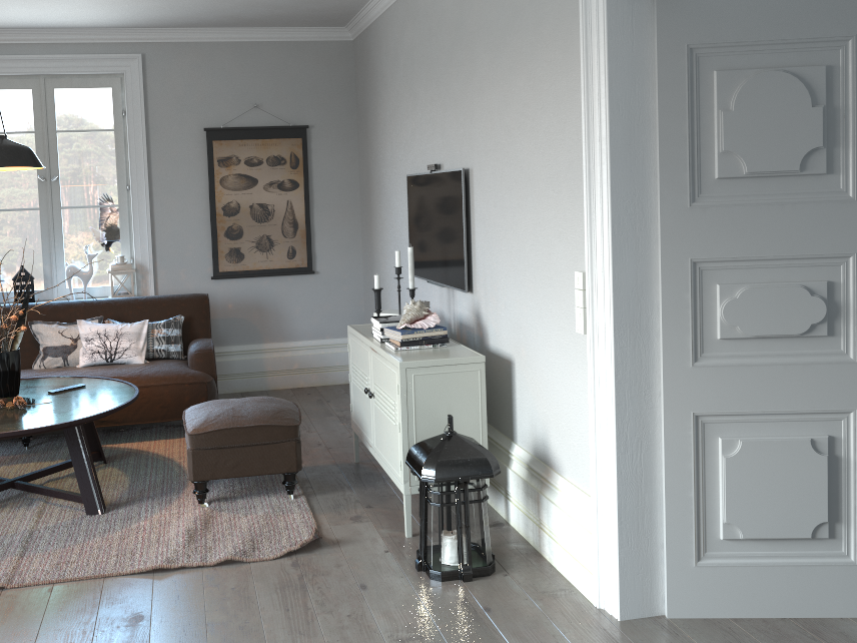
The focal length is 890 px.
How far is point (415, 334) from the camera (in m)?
4.101
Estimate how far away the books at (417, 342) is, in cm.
412.1
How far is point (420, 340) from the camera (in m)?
4.110
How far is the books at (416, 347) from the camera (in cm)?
412.7
